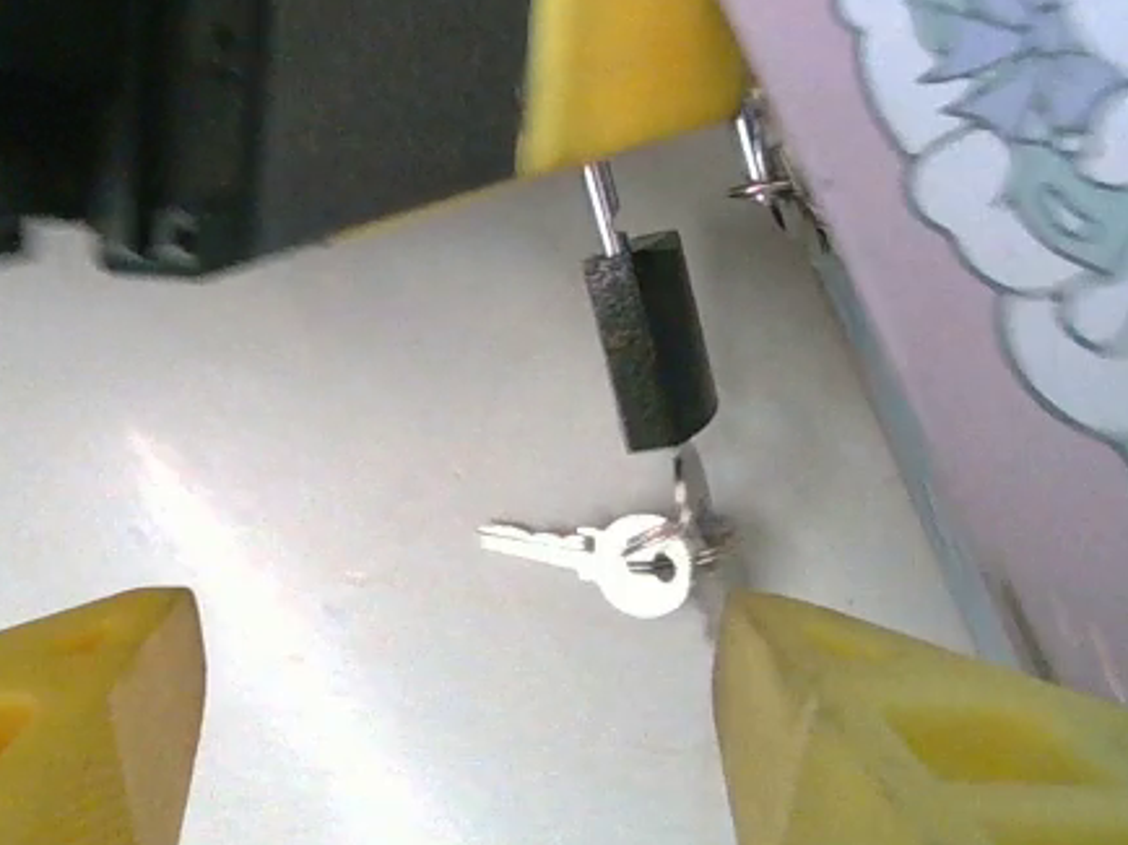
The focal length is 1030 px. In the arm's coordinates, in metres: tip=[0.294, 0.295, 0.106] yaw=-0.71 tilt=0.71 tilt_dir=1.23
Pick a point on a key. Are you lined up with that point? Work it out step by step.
Key: at (604, 552)
Going straight down, the gripper lands at: (614, 557)
Error right in the picture: about -0.002 m
Error up in the picture: about 0.001 m
Picture right, in the arm's axes = (cos(yaw), sin(yaw)) = (cos(-0.71), sin(-0.71)) = (0.758, -0.652)
Picture up, in the arm's axes = (-sin(yaw), cos(yaw)) = (0.652, 0.758)
Move = error right * picture right + error up * picture up = -0.002 * (0.758, -0.652) + 0.001 * (0.652, 0.758) = (-0.001, 0.002) m
New position = tip + move = (0.294, 0.295) + (-0.001, 0.002) = (0.293, 0.297) m
Distance to move = sqrt((-0.001)^2 + 0.002^2) = 0.002 m
Lined up (within 0.02 m)? 0.002 < 0.02, so yes
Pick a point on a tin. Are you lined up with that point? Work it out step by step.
Tin: at (1074, 172)
Going straight down, the gripper lands at: (614, 557)
Error right in the picture: about 0.057 m
Error up in the picture: about 0.044 m
Picture right, in the arm's axes = (cos(yaw), sin(yaw)) = (cos(-0.71), sin(-0.71)) = (0.758, -0.652)
Picture up, in the arm's axes = (-sin(yaw), cos(yaw)) = (0.652, 0.758)
Move = error right * picture right + error up * picture up = 0.057 * (0.758, -0.652) + 0.044 * (0.652, 0.758) = (0.072, -0.004) m
New position = tip + move = (0.294, 0.295) + (0.072, -0.004) = (0.366, 0.291) m
Distance to move = sqrt(0.072^2 + (-0.004)^2) = 0.072 m
Lined up (within 0.02 m)? 0.072 >= 0.02, so no
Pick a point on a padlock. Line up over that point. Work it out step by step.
Padlock: at (651, 339)
Going straight down, the gripper lands at: (614, 557)
Error right in the picture: about 0.012 m
Error up in the picture: about 0.034 m
Picture right, in the arm's axes = (cos(yaw), sin(yaw)) = (cos(-0.71), sin(-0.71)) = (0.758, -0.652)
Picture up, in the arm's axes = (-sin(yaw), cos(yaw)) = (0.652, 0.758)
Move = error right * picture right + error up * picture up = 0.012 * (0.758, -0.652) + 0.034 * (0.652, 0.758) = (0.031, 0.018) m
New position = tip + move = (0.294, 0.295) + (0.031, 0.018) = (0.325, 0.313) m
Distance to move = sqrt(0.031^2 + 0.018^2) = 0.036 m
Lined up before the move (within 0.02 m)? 0.036 >= 0.02, so no
